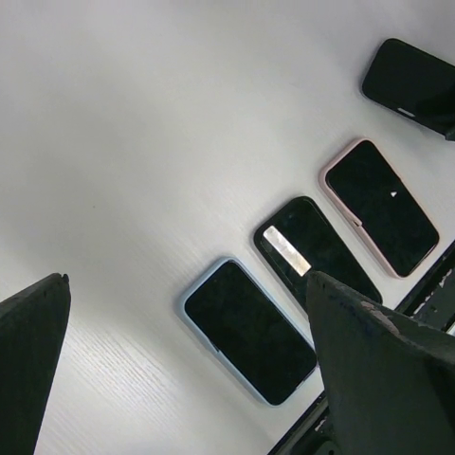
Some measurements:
Scanning this photo from top to bottom, which of the pale-blue-cased phone near [247, 332] or the black-cased phone near [314, 251] do you reach last?
1. the pale-blue-cased phone 2. the black-cased phone
-> 1.
Pushed sideways the short way to the frame's border, which border does the black-cased phone near [314, 251] hit, left or right?
1. left 2. right
-> 2.
If a marble started at the black-cased phone near [314, 251] and rolled straight toward the right edge of the photo, would it cross the photo's centre line?
1. no 2. yes
-> 1.
